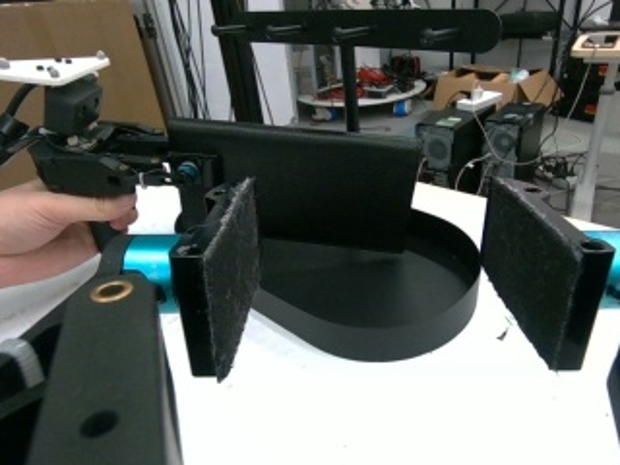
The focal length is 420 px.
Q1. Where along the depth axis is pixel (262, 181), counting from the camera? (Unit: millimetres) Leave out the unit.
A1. 328

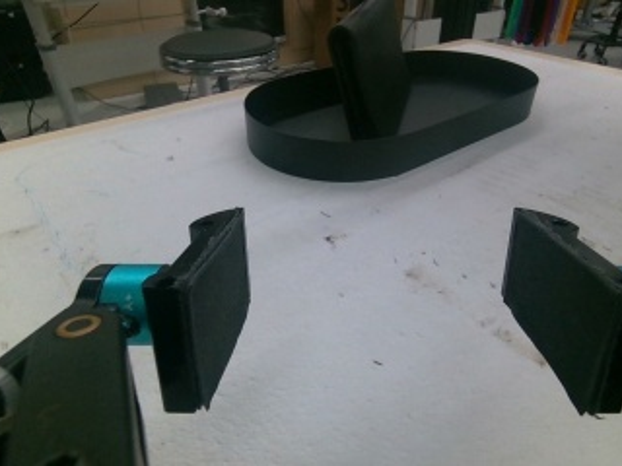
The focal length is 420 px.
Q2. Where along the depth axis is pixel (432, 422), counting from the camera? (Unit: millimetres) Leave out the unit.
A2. 147

